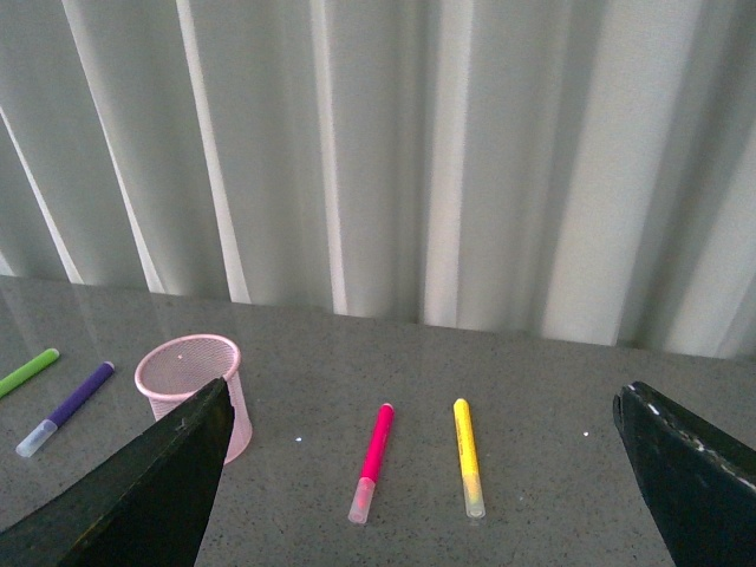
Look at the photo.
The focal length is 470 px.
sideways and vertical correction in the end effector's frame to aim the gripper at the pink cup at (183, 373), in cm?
Left by 19.3 cm, down by 22.2 cm

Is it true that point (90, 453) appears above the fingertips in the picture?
No

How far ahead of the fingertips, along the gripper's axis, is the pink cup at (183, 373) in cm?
26.7 cm

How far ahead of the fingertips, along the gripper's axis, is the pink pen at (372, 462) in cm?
21.7 cm

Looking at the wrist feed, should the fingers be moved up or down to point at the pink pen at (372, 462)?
Down

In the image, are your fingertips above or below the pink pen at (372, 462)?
Above

